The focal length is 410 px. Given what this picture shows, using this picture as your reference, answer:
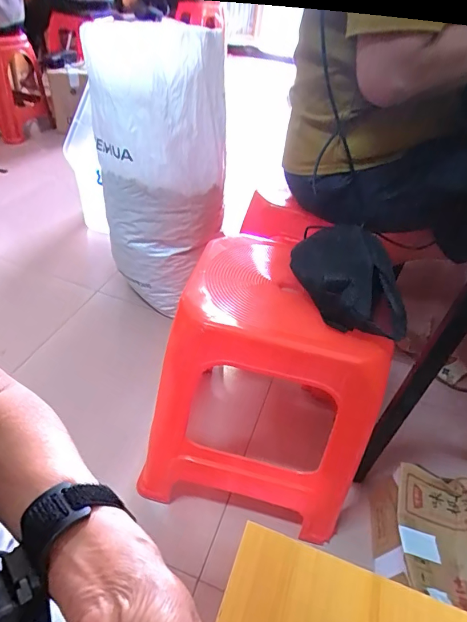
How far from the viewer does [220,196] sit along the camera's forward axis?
40.60 inches

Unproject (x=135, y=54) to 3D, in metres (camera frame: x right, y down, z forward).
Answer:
(-0.190, -0.497, 0.800)

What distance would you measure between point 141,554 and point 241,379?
0.856 meters

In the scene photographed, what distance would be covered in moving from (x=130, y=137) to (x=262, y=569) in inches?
32.43

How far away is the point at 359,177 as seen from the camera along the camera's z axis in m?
0.727

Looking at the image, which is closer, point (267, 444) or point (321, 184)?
point (321, 184)

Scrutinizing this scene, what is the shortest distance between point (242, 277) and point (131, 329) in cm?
77.5

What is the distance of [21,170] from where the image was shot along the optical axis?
1730 mm

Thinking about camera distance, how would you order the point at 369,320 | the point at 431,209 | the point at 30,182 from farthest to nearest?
the point at 30,182 > the point at 431,209 > the point at 369,320

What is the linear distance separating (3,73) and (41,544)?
6.343 feet

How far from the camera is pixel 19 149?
174.6 centimetres

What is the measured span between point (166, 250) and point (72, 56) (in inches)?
51.52

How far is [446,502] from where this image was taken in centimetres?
78.3

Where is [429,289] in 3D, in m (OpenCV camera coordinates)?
(0.679, -0.074, 1.430)

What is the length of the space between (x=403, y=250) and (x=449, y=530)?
21.16 inches

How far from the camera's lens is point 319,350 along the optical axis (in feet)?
1.826

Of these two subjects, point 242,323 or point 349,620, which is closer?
point 349,620

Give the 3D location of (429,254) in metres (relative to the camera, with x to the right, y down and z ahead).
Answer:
(0.417, -0.121, 0.878)

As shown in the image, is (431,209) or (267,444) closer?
(431,209)

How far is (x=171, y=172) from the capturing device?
90.7 cm

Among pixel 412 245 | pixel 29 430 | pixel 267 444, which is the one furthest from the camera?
pixel 267 444

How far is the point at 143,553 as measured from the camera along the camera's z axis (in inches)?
8.65

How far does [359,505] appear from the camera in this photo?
2.872 feet
